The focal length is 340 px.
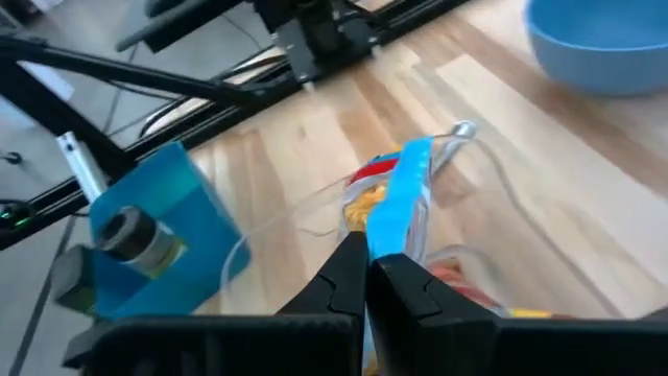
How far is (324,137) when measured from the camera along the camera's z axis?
1.362 feet

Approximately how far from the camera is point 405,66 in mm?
438

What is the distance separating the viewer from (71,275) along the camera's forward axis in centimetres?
29.9

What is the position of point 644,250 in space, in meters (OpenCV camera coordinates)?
(0.203, 0.040, 0.220)

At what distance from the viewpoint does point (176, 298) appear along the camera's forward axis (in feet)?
1.013

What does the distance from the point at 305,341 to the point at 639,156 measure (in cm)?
32.8

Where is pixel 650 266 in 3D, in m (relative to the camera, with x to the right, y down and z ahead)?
(0.201, 0.049, 0.214)

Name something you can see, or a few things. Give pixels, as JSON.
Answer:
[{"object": "snack packet", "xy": [395, 215]}]

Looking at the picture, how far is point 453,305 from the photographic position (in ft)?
0.201

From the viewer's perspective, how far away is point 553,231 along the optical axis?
0.249 meters

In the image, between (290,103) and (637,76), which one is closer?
(637,76)

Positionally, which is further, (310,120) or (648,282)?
(310,120)

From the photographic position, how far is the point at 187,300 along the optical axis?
1.037 ft

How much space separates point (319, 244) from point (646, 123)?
28.9 centimetres

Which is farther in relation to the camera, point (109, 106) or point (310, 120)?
point (109, 106)

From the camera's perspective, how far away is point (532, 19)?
0.979 ft

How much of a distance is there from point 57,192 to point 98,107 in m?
3.546

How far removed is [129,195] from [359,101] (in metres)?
0.306
